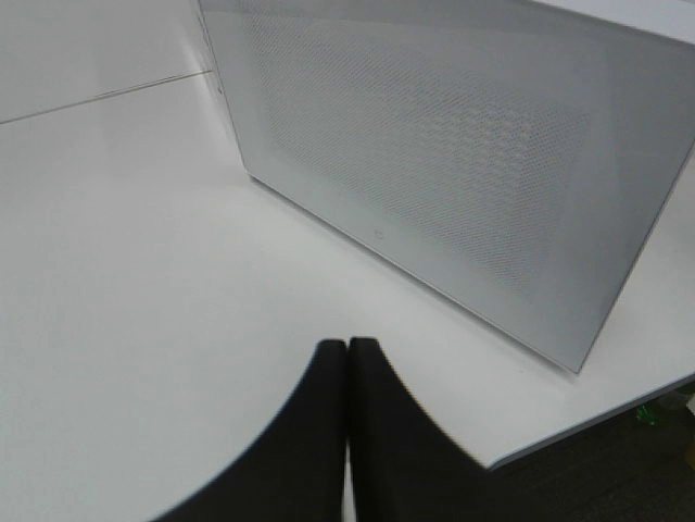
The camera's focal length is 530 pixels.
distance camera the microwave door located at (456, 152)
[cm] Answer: The microwave door located at (456, 152) sits about 31.2 centimetres away.
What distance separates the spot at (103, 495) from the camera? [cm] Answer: Roughly 34.7 centimetres from the viewpoint.
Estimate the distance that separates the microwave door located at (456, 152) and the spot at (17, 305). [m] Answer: Looks like 0.388 metres.
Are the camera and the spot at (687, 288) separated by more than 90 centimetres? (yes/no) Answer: No
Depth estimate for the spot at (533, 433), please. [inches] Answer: About 14.0 inches from the camera.
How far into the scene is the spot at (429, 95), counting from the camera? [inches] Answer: It's about 11.8 inches away.
